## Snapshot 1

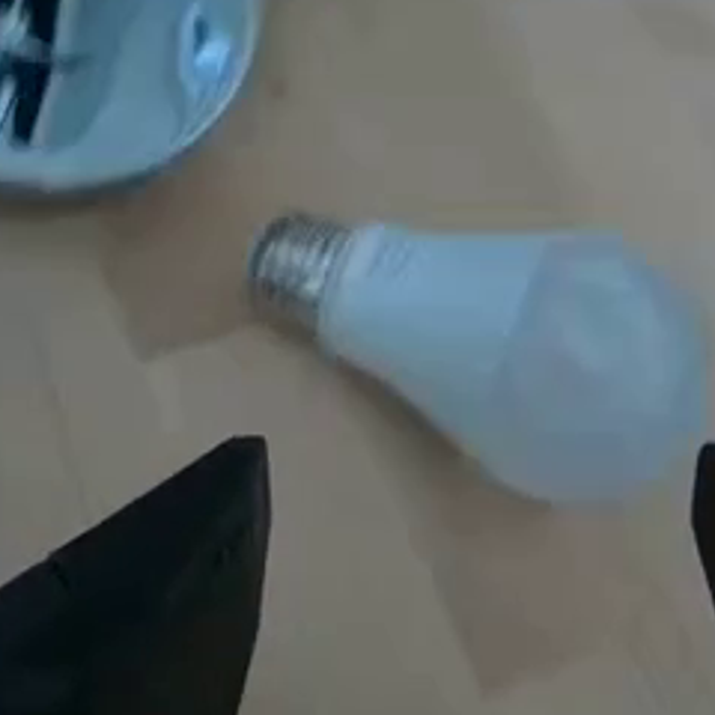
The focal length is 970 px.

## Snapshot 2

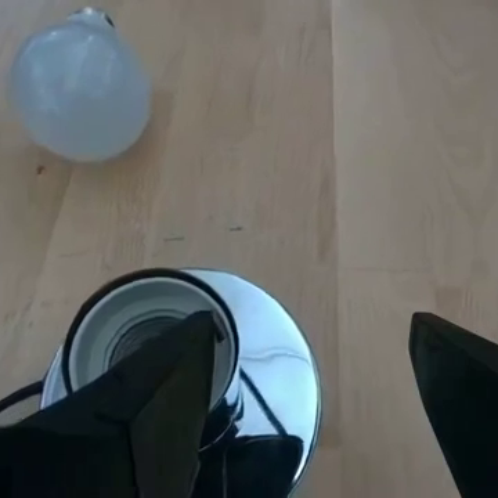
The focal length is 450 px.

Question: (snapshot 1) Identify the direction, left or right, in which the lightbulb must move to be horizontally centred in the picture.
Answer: left

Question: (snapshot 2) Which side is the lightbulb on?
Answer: left

